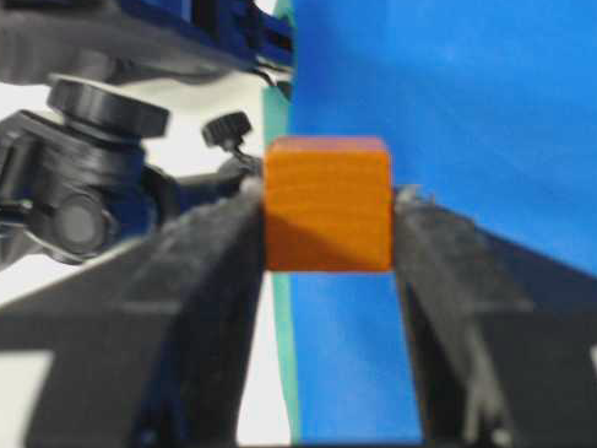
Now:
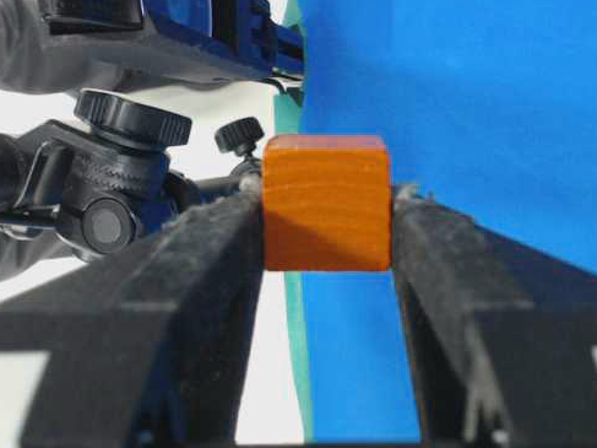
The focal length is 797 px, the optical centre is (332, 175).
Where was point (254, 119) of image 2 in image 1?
[242, 114]
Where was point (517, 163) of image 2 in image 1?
[514, 163]
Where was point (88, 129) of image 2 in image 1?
[60, 120]
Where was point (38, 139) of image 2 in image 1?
[7, 130]
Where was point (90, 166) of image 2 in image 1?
[61, 159]
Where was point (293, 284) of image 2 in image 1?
[281, 287]
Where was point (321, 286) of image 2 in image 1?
[310, 290]
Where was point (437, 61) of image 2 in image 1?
[431, 57]
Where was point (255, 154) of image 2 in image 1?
[244, 149]
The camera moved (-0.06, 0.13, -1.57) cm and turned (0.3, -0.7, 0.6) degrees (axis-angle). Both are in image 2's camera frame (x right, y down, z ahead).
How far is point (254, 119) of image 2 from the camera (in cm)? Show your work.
Same point in image 1: (242, 114)
Lens distortion: small
Without the rotation = (242, 114) rotated by (-0.3, 0.7, -0.6) degrees = (251, 119)
Shift in x = 251 - 254 = -3 px, too small to triangulate
Depth: about 45.7 cm
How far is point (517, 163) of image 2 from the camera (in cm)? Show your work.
Same point in image 1: (514, 163)
Lens distortion: small
Without the rotation = (514, 163) rotated by (-0.3, 0.7, -0.6) degrees = (524, 165)
Shift in x = 524 - 517 = 7 px, too small to triangulate
Depth: about 40.4 cm
